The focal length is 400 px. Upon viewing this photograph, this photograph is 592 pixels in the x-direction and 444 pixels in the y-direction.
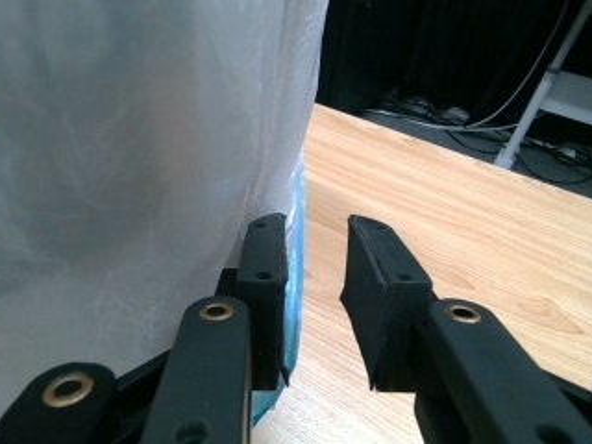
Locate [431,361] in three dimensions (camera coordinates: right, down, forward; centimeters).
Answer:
(2.3, 2.3, 6.8)

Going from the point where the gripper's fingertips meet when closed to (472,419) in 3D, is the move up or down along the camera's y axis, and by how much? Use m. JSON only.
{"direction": "down", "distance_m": 0.019}

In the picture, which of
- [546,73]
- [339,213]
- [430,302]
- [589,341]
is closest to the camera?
[430,302]

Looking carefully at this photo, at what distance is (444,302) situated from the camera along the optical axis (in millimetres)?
74

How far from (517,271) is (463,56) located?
1.783 metres

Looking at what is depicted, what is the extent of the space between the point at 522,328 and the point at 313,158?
0.218m

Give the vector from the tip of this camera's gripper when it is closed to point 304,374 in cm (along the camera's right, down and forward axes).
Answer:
(0.0, 7.6, 10.4)

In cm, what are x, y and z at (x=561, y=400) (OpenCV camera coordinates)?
(3.3, 2.2, 5.2)

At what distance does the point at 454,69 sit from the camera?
185.0cm

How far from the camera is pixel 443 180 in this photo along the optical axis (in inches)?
14.77

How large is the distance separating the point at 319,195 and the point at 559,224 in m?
0.202

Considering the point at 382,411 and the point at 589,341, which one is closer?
the point at 382,411

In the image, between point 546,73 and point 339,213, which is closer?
point 339,213

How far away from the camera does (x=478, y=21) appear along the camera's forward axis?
5.577 feet

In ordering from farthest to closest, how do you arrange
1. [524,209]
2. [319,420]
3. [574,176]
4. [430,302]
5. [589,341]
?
[574,176]
[524,209]
[589,341]
[319,420]
[430,302]

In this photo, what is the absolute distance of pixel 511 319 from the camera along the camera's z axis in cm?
26.1

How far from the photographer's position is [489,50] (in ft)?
5.650

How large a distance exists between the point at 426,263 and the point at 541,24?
1.685m

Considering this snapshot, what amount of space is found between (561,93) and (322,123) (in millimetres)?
1425

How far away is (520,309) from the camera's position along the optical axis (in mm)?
267

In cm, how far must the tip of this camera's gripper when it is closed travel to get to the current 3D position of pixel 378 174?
27.2

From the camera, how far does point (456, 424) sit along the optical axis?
0.061 m

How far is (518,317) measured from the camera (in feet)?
0.860

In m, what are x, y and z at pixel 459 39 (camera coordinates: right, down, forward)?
(0.714, -0.797, 1.776)

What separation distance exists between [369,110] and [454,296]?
170.4cm

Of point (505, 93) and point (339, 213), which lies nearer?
point (339, 213)

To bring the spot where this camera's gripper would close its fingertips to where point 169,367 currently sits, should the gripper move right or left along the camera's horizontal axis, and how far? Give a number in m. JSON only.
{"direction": "left", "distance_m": 0.022}
